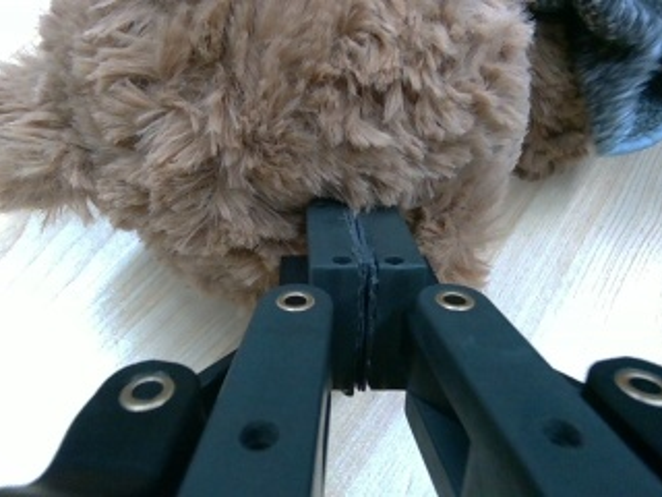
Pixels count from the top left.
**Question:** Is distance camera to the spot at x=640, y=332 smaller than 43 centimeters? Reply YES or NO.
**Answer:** YES

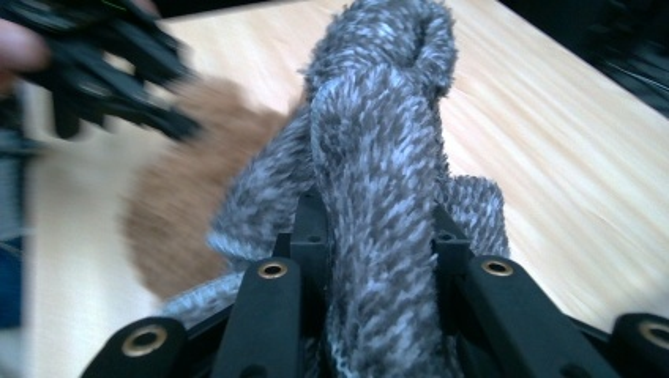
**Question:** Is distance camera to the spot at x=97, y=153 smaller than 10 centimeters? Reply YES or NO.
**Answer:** NO

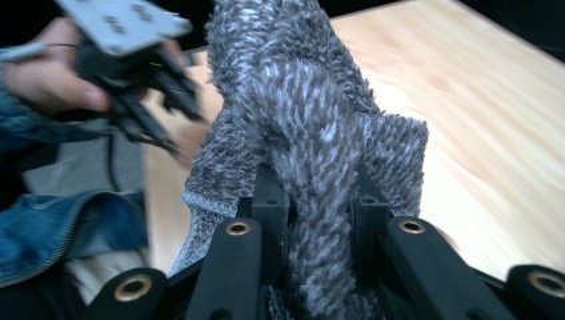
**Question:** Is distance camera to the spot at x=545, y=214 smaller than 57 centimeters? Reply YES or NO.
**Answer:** YES

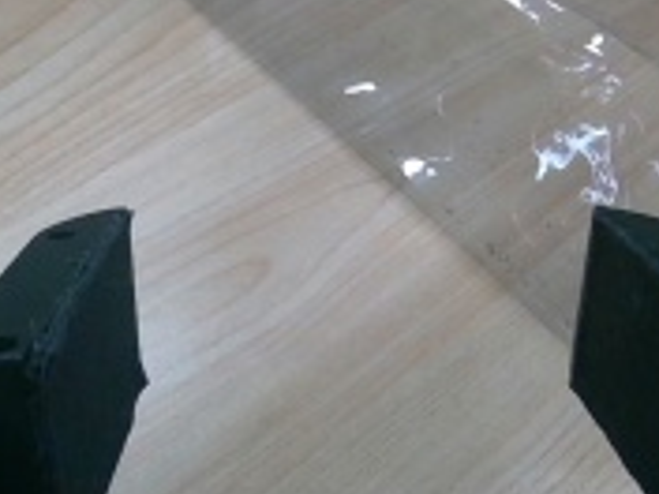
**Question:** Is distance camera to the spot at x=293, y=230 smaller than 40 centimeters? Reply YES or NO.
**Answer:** YES

